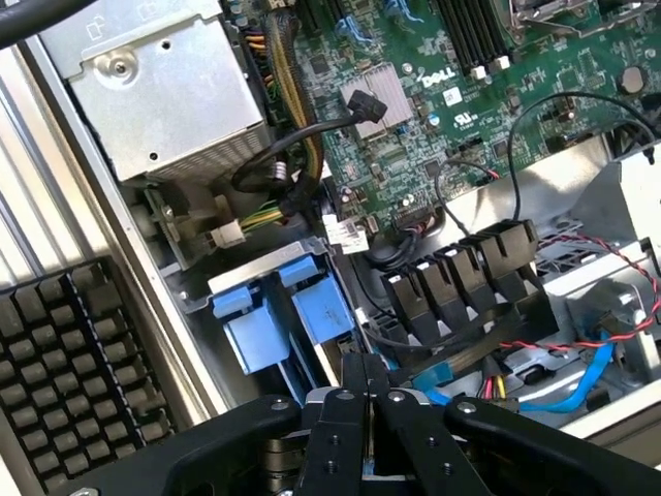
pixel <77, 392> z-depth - 302 mm
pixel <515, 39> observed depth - 321 mm
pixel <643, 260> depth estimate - 265 mm
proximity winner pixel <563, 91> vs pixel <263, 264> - pixel <263, 264>
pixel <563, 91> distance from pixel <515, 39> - 58 mm
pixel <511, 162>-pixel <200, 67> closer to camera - pixel <200, 67>
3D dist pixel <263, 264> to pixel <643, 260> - 251 mm
